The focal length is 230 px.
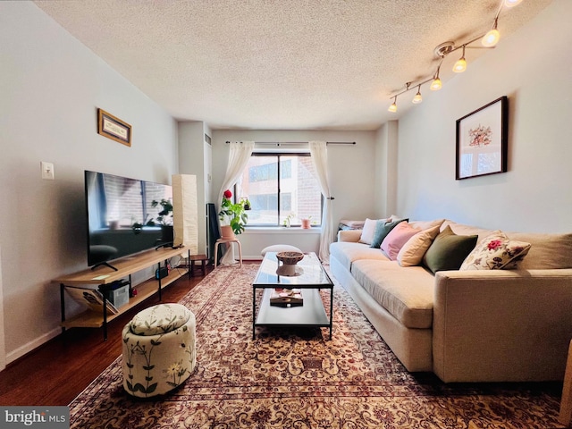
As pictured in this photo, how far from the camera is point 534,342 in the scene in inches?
48.8

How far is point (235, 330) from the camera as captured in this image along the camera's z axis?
6.08 ft

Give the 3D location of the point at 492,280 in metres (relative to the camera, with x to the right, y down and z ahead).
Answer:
(1.12, 0.36, 1.23)

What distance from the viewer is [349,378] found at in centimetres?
134

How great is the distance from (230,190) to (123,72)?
2.28m

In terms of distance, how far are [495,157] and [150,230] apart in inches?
137

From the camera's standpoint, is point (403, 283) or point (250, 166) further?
point (250, 166)

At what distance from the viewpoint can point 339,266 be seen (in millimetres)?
2910

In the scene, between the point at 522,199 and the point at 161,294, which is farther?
the point at 161,294

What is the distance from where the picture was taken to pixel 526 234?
151 centimetres

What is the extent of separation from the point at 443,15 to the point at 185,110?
313cm

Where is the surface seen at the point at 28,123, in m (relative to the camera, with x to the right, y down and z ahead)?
(-1.77, -0.62, 1.55)

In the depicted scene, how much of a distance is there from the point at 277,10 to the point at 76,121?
6.11 feet

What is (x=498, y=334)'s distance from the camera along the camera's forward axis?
124cm

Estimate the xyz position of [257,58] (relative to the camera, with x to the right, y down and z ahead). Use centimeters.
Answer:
(-26, -146, 211)

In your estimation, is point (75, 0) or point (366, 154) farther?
point (366, 154)

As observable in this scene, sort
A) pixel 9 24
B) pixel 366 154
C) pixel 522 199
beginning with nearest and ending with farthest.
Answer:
pixel 9 24 < pixel 522 199 < pixel 366 154

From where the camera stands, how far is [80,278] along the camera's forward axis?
1.69m

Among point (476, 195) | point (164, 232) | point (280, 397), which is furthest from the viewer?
point (164, 232)

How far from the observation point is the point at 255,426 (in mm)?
1051

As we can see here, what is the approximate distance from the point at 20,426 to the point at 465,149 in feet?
12.2

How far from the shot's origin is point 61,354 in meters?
1.55

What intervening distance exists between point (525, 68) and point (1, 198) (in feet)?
12.4
